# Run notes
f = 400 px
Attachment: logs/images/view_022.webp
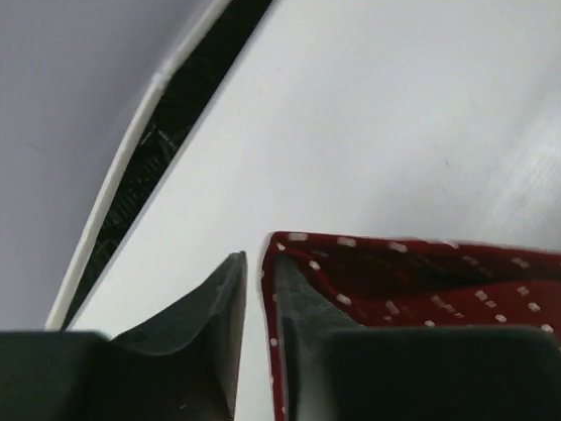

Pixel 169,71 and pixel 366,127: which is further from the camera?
pixel 169,71
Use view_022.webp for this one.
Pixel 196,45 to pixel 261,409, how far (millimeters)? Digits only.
332
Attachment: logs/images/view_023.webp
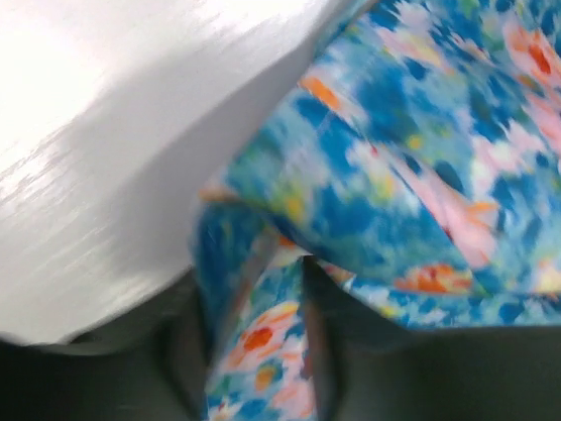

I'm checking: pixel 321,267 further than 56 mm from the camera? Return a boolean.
True
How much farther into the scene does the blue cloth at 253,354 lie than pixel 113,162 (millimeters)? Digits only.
28
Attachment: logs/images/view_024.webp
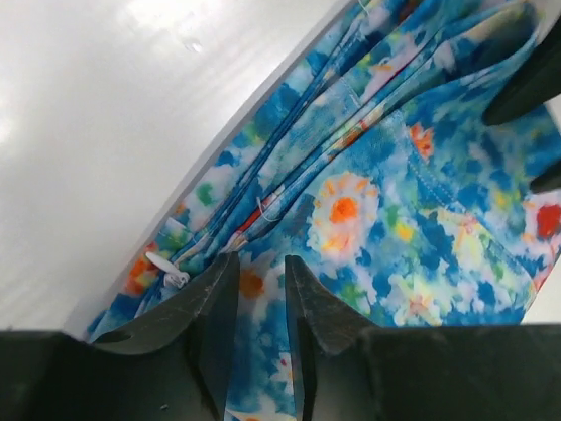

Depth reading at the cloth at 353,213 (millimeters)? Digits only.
164
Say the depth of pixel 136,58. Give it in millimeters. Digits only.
123
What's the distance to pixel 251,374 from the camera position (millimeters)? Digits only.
150
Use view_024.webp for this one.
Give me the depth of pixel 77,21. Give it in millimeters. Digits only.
114
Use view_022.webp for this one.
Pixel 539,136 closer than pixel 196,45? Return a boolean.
True
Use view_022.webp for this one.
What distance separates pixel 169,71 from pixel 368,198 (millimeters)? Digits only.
240
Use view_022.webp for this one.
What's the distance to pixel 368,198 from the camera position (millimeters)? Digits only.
282
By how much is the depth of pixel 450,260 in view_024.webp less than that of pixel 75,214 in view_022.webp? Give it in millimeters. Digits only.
186
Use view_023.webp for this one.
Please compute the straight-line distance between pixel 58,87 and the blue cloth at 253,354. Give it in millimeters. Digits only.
120
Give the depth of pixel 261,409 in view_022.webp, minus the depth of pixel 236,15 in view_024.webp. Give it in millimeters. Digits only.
147
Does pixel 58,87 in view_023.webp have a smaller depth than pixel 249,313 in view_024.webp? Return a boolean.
True
